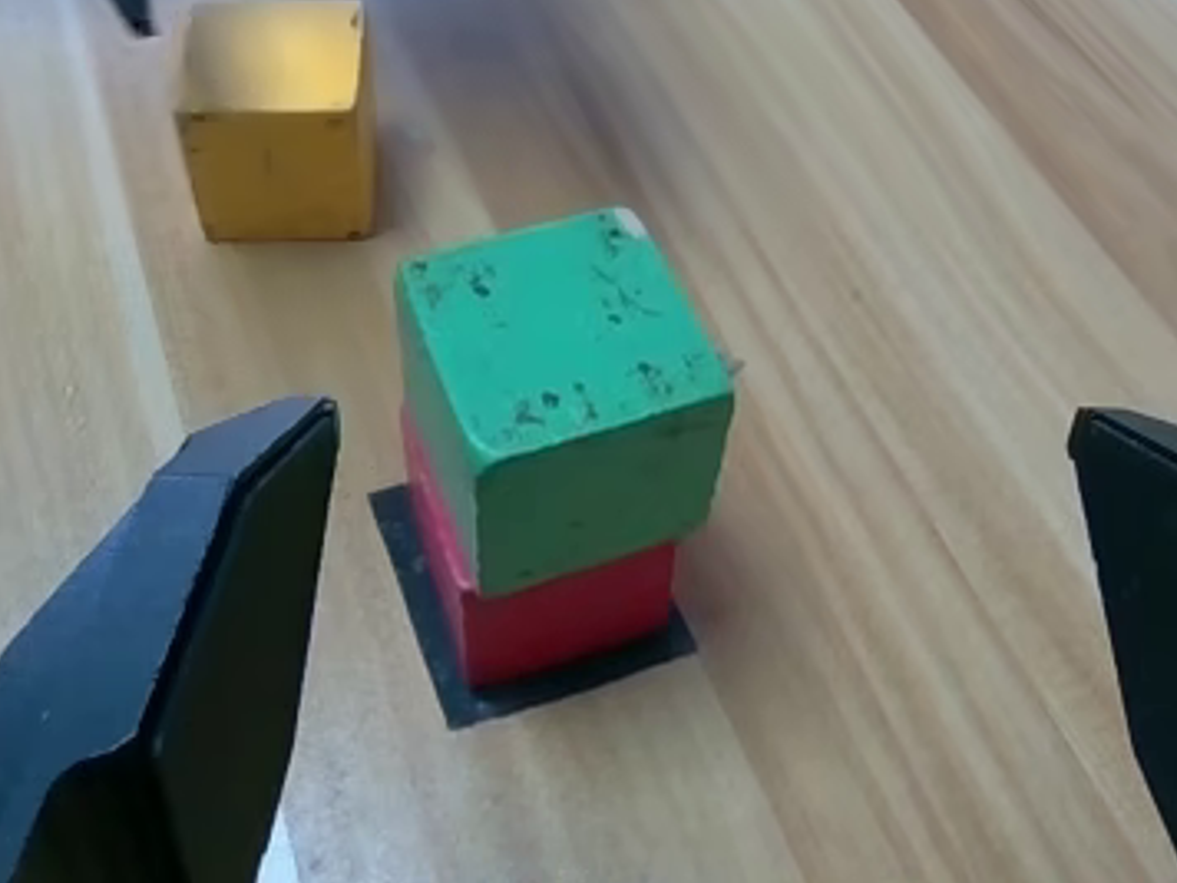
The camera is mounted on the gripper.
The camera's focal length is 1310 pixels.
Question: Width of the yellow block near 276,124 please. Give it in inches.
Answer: 1.7 inches

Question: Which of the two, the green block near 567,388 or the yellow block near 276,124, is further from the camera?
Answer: the yellow block

